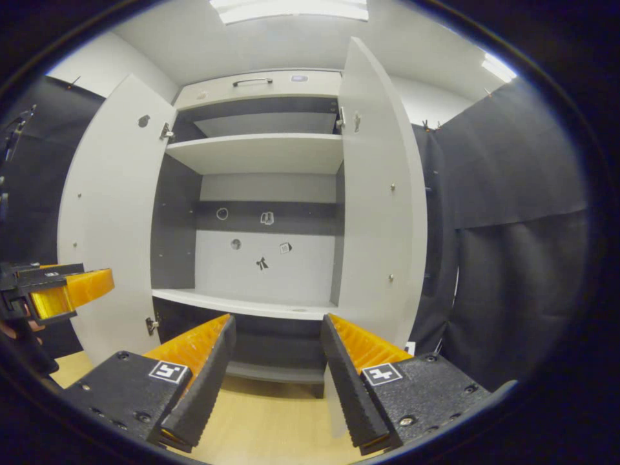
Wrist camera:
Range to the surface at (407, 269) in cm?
roughly 14.3 cm
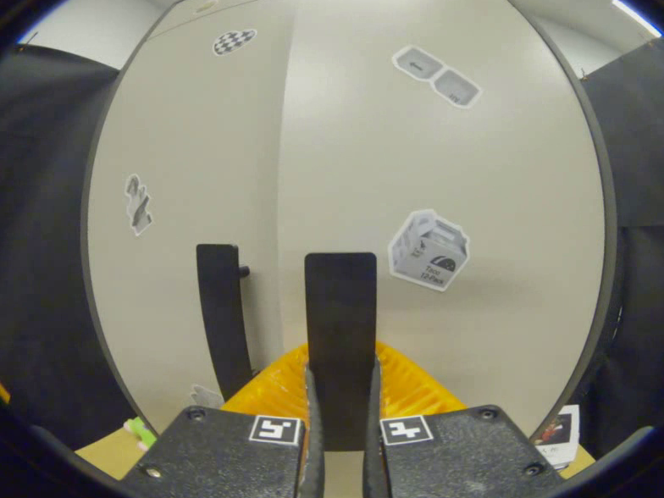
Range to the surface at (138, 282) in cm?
roughly 19.7 cm
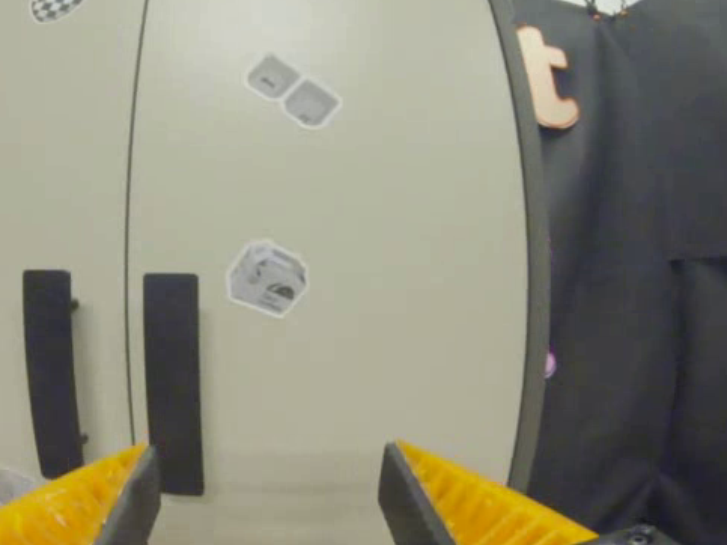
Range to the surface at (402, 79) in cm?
roughly 29.1 cm
